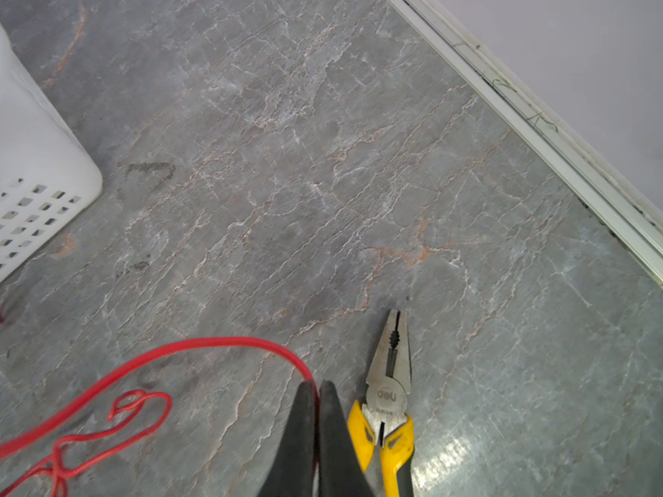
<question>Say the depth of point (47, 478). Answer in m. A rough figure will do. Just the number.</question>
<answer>0.17</answer>
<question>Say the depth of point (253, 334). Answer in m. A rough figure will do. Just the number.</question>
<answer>0.18</answer>
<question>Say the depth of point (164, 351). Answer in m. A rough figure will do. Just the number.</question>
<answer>0.18</answer>
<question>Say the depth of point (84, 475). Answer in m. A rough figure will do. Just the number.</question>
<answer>0.17</answer>
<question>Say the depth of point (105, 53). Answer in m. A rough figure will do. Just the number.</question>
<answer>0.23</answer>
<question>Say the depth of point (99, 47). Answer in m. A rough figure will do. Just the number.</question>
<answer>0.23</answer>
